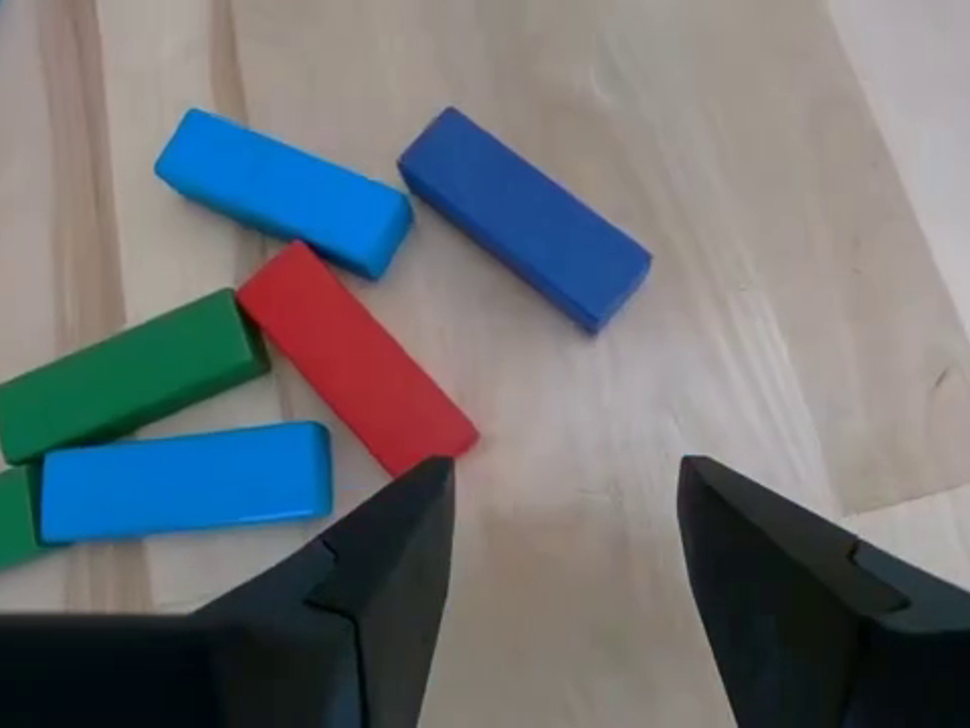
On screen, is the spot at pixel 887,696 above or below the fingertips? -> below
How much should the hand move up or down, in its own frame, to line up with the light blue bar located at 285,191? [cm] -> 3.7 centimeters up
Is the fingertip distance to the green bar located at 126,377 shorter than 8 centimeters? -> nope
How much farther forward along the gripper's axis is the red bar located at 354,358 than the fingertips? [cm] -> 6.9 centimeters
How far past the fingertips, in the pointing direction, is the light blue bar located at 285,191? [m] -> 0.098 meters
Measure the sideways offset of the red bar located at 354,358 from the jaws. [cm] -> 5.0 centimeters to the left
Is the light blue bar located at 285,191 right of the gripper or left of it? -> left
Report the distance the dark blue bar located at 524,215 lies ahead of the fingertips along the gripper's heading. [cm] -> 8.8 centimeters
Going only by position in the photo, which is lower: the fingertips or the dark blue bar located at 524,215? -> the fingertips
